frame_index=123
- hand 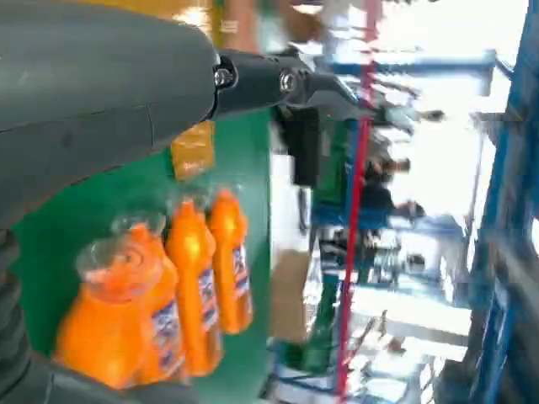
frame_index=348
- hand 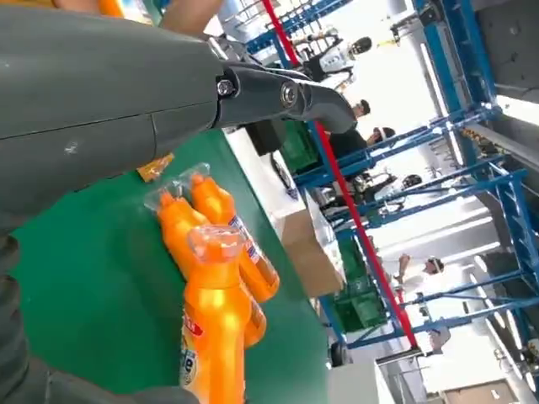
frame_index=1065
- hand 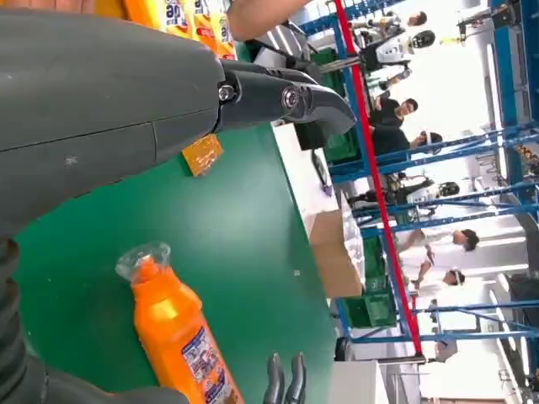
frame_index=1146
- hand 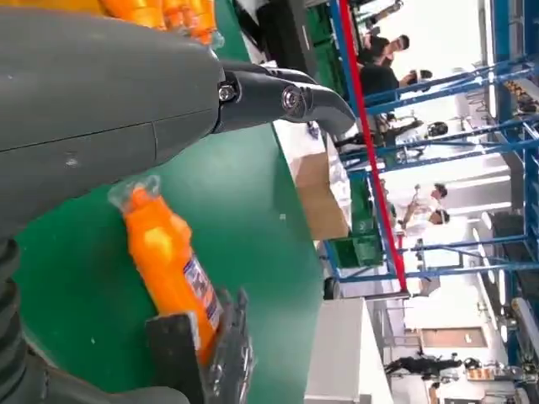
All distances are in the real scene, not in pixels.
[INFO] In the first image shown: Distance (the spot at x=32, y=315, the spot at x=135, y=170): 18.1 centimetres
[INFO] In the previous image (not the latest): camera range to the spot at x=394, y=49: 340.0 centimetres
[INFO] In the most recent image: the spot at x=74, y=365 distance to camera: 34.6 centimetres
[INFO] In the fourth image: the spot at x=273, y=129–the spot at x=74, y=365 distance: 73.7 centimetres
